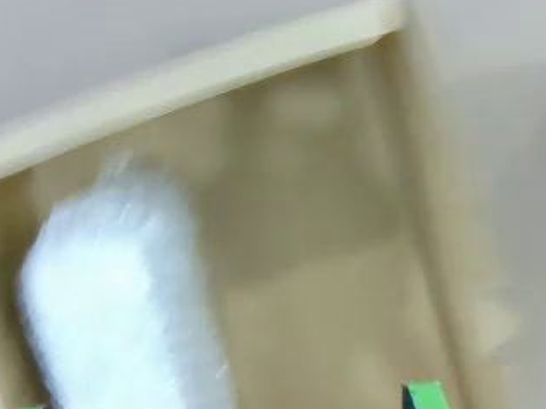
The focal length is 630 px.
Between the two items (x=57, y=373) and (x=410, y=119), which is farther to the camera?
(x=410, y=119)

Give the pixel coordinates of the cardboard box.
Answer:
(184, 90)

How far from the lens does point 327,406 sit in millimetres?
300

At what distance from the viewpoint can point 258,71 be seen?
202mm

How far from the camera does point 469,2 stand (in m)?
0.283

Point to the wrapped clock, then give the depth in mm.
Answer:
(140, 375), 225 mm

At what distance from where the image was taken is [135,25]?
0.967 feet

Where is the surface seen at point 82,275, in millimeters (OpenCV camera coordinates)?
(-70, 26, 221)

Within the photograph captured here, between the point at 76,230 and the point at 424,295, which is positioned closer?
the point at 76,230

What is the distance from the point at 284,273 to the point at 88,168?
10.7 centimetres

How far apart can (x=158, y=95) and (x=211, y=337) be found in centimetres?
12.5

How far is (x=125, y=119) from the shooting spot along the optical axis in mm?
209

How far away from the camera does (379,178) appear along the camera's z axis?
29.0cm

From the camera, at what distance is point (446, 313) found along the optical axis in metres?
0.287

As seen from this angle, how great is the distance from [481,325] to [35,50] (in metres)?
0.246

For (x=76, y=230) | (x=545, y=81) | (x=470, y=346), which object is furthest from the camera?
(x=545, y=81)

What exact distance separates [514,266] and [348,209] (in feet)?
0.287

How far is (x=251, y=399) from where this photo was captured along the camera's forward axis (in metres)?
0.301

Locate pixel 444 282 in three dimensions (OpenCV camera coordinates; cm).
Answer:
(7.6, 3.4, 26.9)
